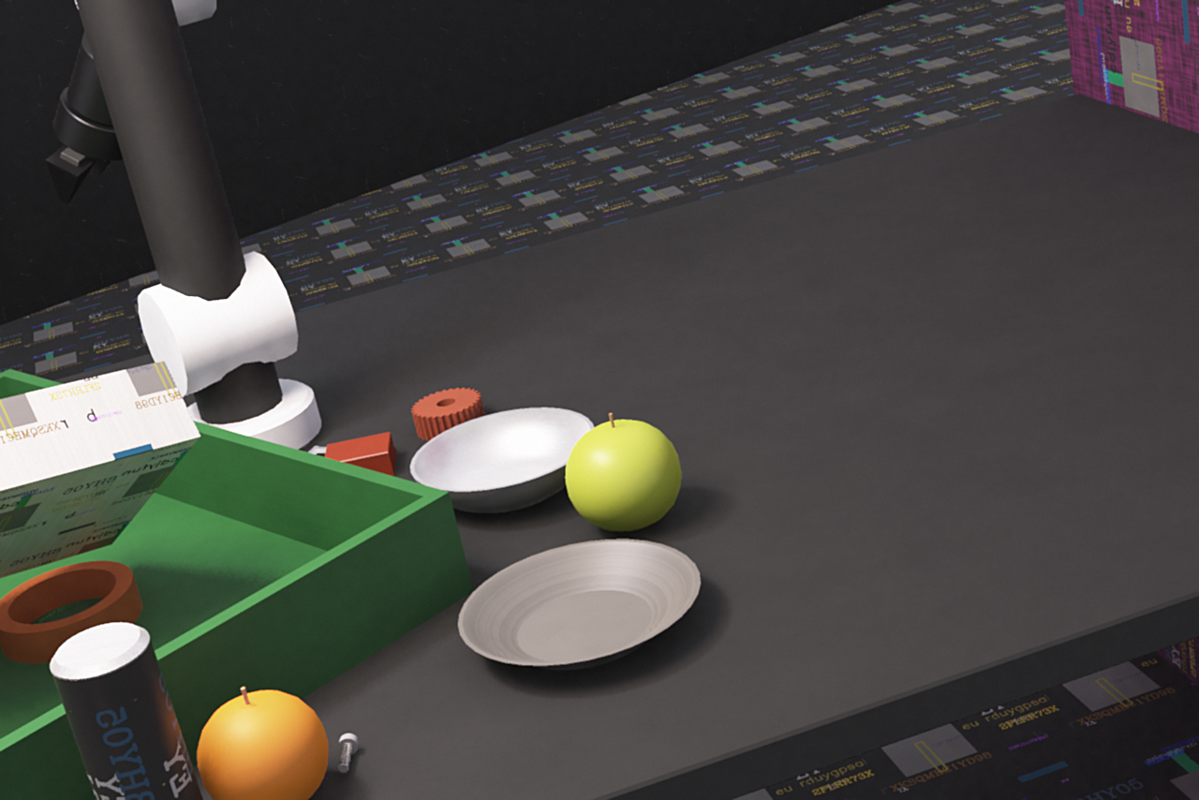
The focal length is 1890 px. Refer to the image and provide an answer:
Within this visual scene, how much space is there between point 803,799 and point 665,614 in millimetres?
1049

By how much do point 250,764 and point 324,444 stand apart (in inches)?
21.94

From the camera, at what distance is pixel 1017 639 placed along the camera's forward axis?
108.0 centimetres

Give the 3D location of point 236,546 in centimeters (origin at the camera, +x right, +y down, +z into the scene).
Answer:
(-26.8, 10.8, 139.6)

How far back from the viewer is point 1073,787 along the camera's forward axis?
81.46 inches

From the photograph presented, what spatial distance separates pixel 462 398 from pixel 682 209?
511mm

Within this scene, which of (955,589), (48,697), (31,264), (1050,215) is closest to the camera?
(955,589)

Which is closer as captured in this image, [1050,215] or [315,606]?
[315,606]

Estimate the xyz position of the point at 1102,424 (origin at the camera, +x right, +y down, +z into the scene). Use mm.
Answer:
(349, 17, 1311)

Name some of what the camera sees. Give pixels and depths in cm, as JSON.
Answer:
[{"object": "gear", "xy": [446, 411], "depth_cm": 151.2}, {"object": "bolt", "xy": [347, 750], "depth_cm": 109.4}]

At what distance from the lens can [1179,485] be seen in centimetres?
120.9

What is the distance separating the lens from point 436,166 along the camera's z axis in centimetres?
505.4

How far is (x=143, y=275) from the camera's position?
4.647 meters

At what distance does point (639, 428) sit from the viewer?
1.282 meters

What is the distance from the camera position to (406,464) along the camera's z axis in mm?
1485

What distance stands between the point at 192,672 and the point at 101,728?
0.131m

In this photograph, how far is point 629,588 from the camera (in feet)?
3.983

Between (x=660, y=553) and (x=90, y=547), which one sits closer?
(x=660, y=553)
